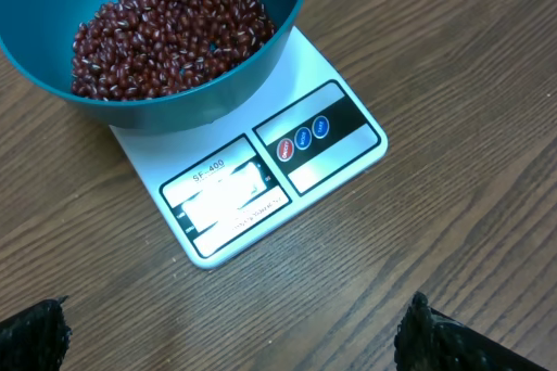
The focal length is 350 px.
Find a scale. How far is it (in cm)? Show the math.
Position in the image: (236, 173)
Edges: (155, 202), (346, 83)
Size in the image = √((346 - 155)² + (202 - 83)²) = 225 px
True size ≈ 15.2 cm
Distance from the camera = focal length · true size / size in the image = 350 · 15.2 / 225 = 23.6 cm
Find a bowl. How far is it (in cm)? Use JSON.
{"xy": [34, 23], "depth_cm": 20.0}
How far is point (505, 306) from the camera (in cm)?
21.2
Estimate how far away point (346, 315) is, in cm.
21.7
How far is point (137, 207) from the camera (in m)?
0.246
